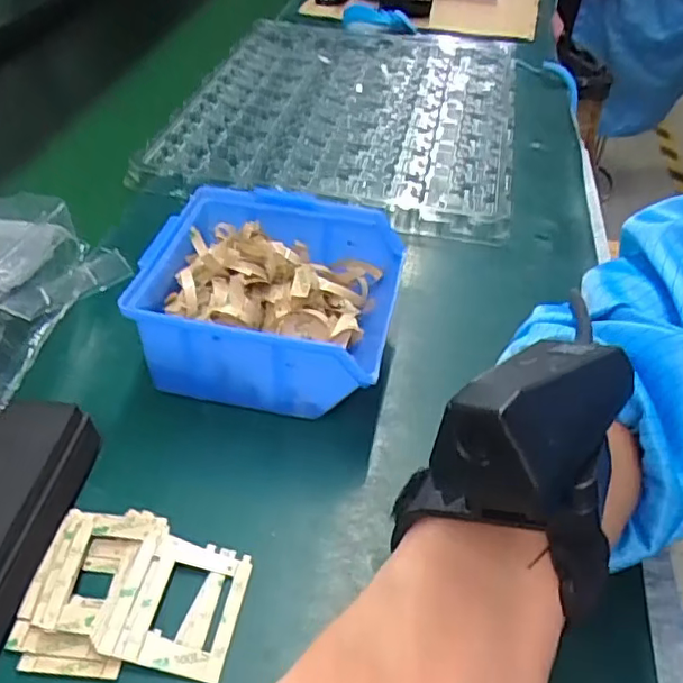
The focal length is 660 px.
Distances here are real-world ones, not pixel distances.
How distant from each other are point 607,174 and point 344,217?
2008 mm

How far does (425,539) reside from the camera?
0.654 feet

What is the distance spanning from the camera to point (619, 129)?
1820 millimetres

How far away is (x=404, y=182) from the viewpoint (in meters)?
0.54

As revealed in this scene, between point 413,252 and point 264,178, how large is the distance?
131 millimetres

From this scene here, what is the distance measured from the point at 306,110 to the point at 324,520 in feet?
1.35

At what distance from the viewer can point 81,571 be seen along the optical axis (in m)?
0.28

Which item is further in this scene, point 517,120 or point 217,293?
point 517,120

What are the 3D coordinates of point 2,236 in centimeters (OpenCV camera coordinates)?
(-20.5, -6.4, 39.5)

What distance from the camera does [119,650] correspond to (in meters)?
0.26

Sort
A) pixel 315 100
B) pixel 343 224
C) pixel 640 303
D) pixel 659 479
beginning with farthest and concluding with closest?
pixel 315 100 > pixel 343 224 > pixel 640 303 > pixel 659 479

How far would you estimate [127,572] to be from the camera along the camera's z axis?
0.918ft

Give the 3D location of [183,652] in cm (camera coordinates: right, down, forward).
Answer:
(-6.3, 12.4, 25.9)

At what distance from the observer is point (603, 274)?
0.866ft

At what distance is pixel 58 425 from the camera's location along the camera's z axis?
311 mm

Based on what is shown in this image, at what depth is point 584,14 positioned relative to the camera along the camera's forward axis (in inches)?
55.15

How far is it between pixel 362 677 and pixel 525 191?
1.441ft

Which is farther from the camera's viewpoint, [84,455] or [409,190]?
[409,190]

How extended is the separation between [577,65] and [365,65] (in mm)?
921

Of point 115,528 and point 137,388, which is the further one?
point 137,388

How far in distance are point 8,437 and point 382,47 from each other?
0.58m

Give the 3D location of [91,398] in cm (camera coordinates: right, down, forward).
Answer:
(-14.3, 3.2, 37.2)

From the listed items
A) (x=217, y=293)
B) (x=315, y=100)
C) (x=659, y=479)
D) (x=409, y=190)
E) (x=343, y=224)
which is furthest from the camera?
(x=315, y=100)
